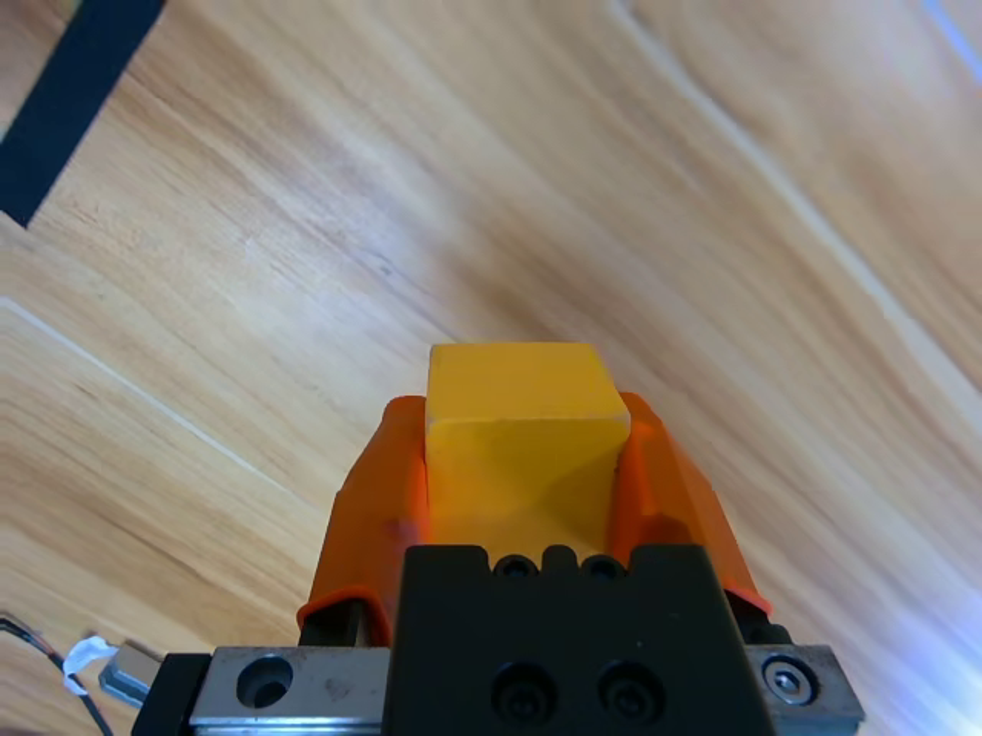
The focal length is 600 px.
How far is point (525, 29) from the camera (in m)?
0.194
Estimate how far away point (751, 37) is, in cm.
19.6
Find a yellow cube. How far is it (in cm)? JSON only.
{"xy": [527, 417], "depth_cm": 12.0}
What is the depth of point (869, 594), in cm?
28.0
